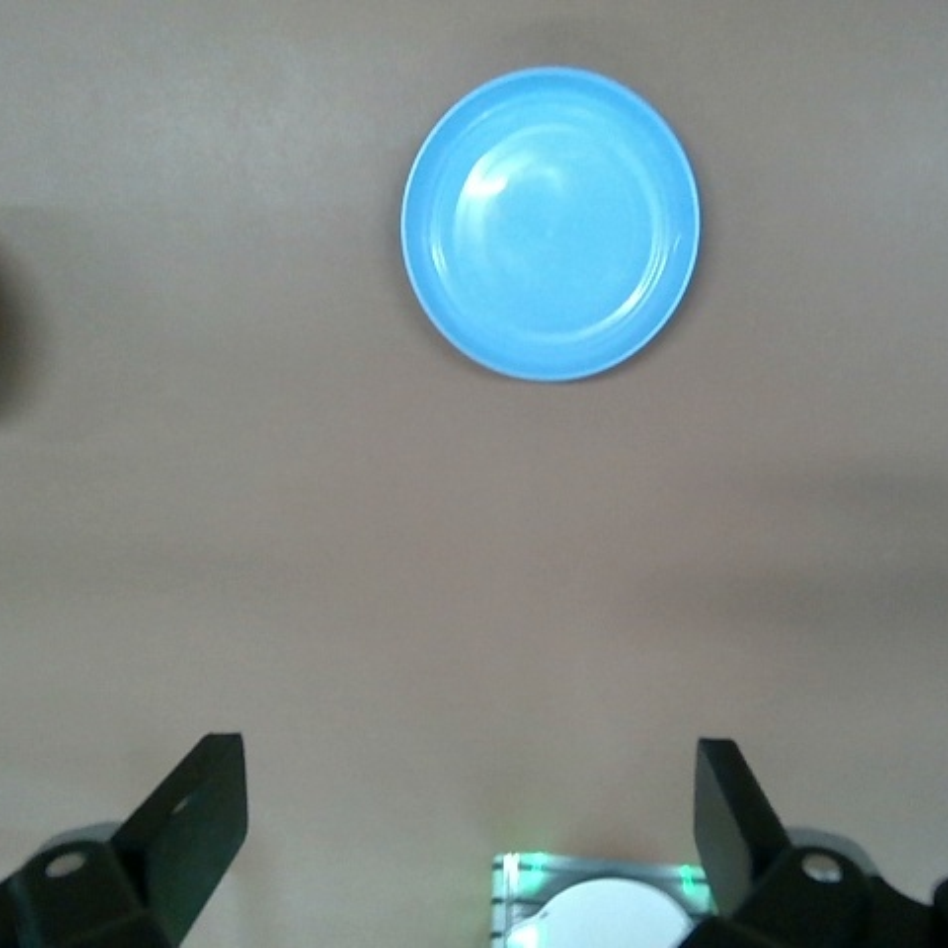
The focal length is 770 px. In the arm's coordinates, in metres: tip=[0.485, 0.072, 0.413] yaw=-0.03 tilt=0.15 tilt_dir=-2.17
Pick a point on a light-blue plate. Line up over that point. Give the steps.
Light-blue plate: at (552, 196)
Where the gripper would land: (554, 421)
Gap right in the image ≈ -0.001 m
Gap up in the image ≈ 0.157 m
Image right, in the arm's axes = (cos(yaw), sin(yaw)) = (cos(-0.03), sin(-0.03)) = (1.000, -0.030)
Image up, in the arm's axes = (-sin(yaw), cos(yaw)) = (0.030, 1.000)
Move = gap right × image right + gap up × image up = -0.001 × (1.000, -0.030) + 0.157 × (0.030, 1.000) = (0.004, 0.157) m
New position = tip + move = (0.485, 0.072) + (0.004, 0.157) = (0.489, 0.229) m
Distance to move = √(0.004² + 0.157²) = 0.157 m
Lined up already (within 0.02 m)? 0.157 ≥ 0.02, so no
